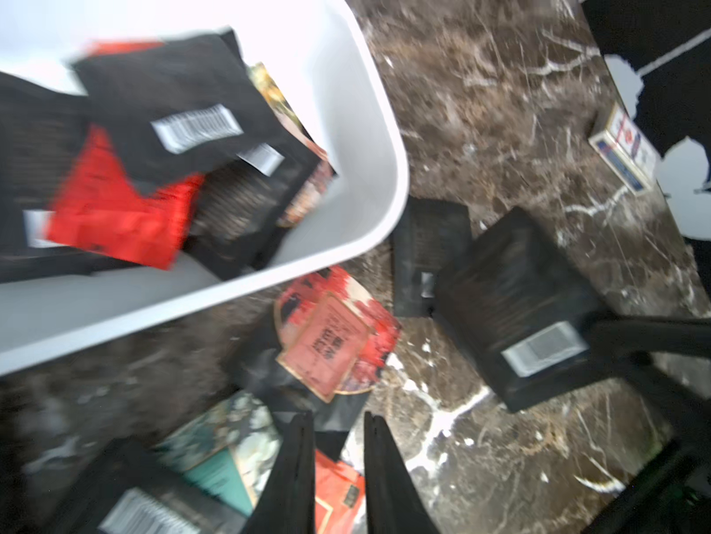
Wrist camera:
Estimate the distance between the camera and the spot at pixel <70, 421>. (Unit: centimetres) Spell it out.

Fourteen centimetres

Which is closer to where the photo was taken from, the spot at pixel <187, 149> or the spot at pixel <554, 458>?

The spot at pixel <187, 149>

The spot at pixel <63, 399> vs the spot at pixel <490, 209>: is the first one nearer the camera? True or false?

True

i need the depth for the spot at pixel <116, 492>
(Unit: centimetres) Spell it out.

Thirteen centimetres

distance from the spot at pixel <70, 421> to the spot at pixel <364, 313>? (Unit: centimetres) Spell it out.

Fifteen centimetres

